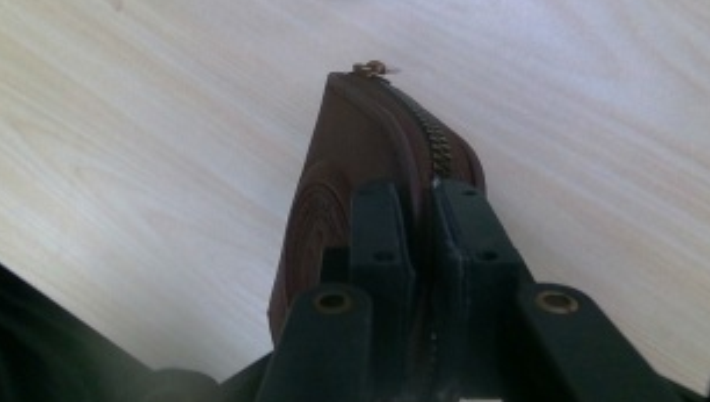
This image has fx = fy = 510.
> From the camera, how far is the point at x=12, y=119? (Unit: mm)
Looks like 252 mm.
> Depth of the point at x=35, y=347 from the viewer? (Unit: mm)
The camera is 306 mm from the point at x=35, y=347.
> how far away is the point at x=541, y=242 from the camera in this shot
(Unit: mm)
I'd estimate 219 mm.
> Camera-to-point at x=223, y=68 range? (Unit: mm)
Looks like 228 mm.
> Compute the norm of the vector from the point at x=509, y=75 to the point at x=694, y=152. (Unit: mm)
My estimate is 81 mm.
